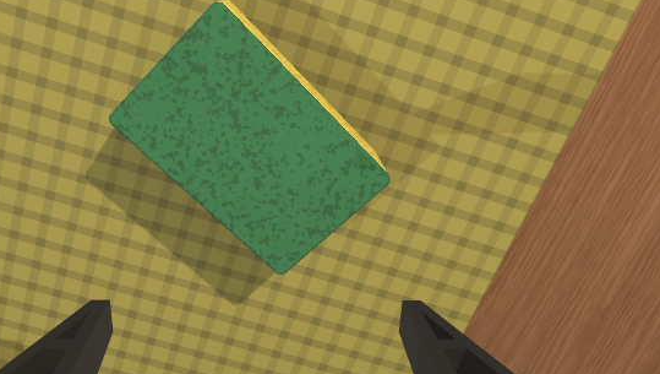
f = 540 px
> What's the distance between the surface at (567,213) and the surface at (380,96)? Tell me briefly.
43.8 inches or so.
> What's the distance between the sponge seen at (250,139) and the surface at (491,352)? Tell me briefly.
50.9 inches or so.
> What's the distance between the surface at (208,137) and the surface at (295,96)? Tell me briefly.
1.6 inches or so.
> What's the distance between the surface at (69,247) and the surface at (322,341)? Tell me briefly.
5.8 inches or so.
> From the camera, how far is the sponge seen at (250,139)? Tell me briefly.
Maybe 8.7 inches.
